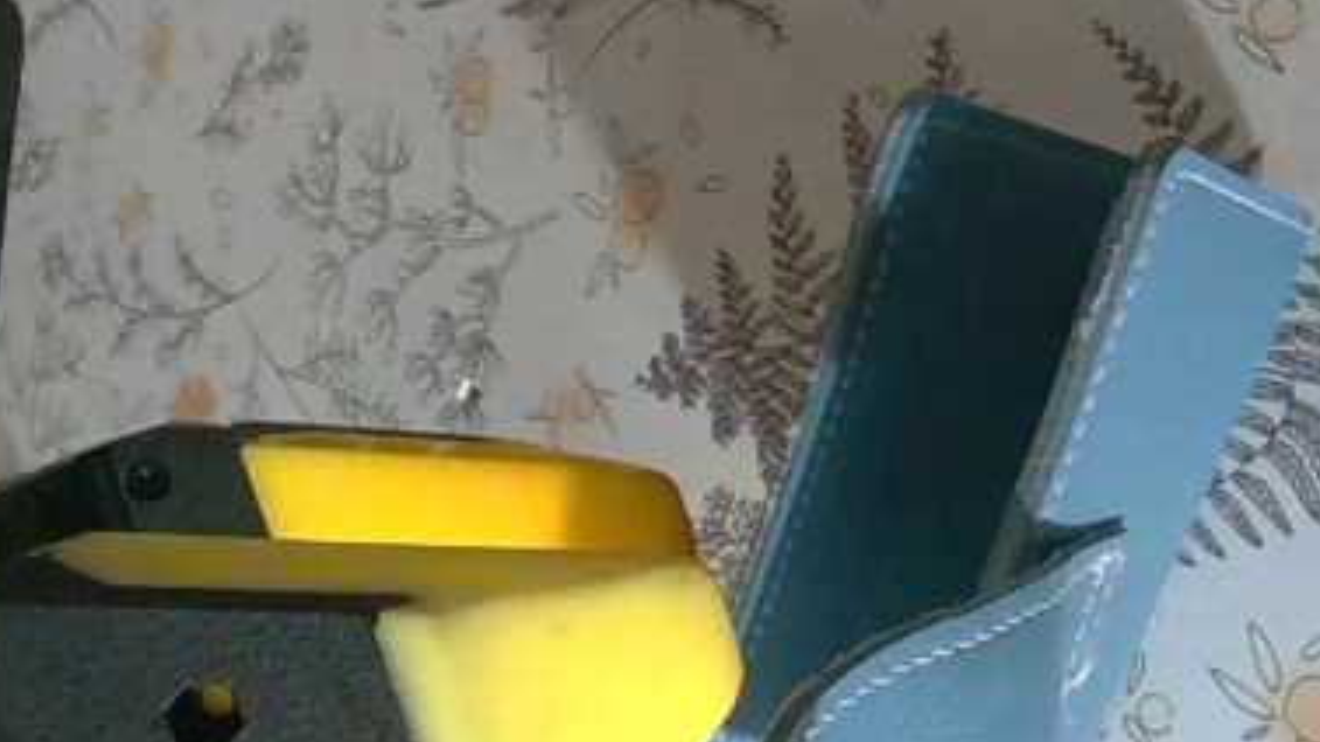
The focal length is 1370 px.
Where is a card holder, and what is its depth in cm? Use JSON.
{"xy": [919, 691], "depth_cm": 11.9}
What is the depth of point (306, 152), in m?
0.343
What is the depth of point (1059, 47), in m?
0.219
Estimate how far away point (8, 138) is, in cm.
17.3
